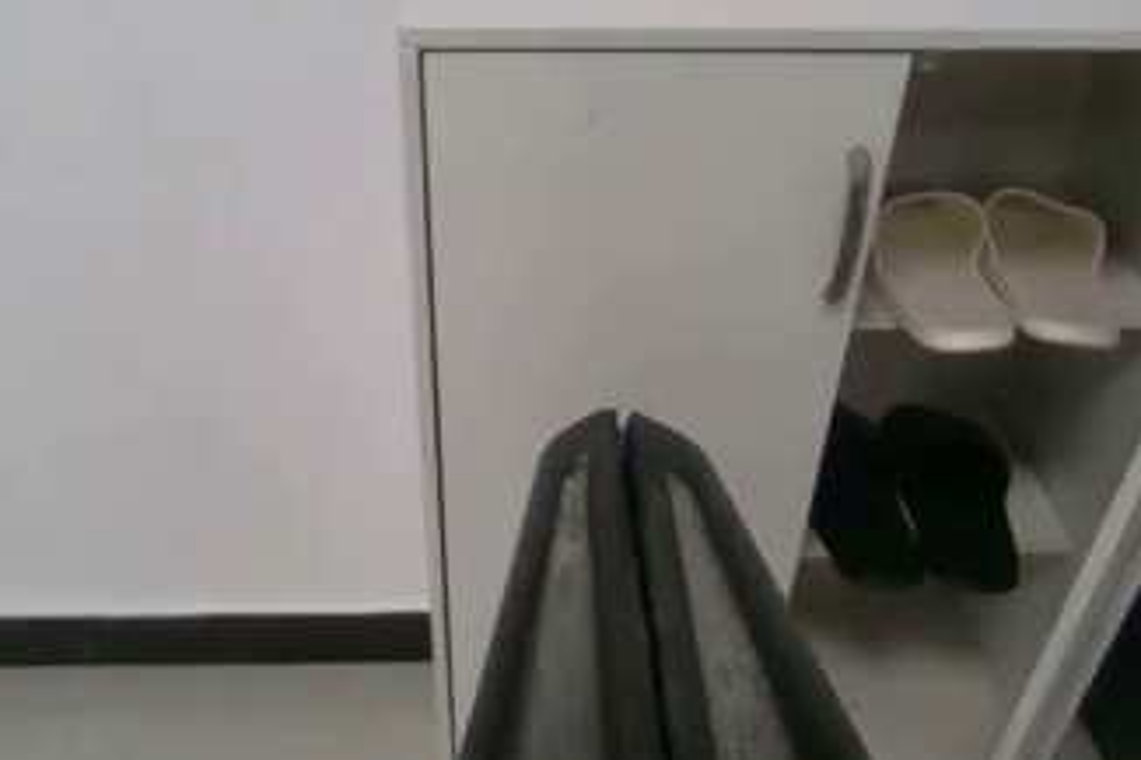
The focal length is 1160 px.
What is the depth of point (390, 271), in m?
0.986
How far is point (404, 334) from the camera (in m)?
1.034
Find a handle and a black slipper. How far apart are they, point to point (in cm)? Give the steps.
Handle: pixel (862, 159), depth ~ 62.4 cm
Black slipper: pixel (957, 471), depth ~ 97.2 cm
Offset across the image ~ 24.2 cm
Depth offset = 97.2 - 62.4 = 34.8 cm
Distance = sqrt(offset across the image**2 + depth offset**2) = sqrt(24.2**2 + 34.8**2) = 42.4 cm
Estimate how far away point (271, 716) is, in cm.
126.1
